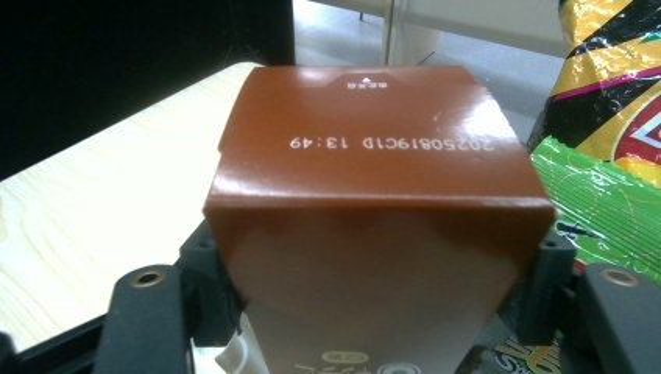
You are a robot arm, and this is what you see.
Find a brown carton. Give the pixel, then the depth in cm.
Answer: (374, 211), 5 centimetres
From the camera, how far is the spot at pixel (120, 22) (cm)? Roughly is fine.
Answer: 97
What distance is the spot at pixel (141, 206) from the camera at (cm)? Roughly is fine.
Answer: 30
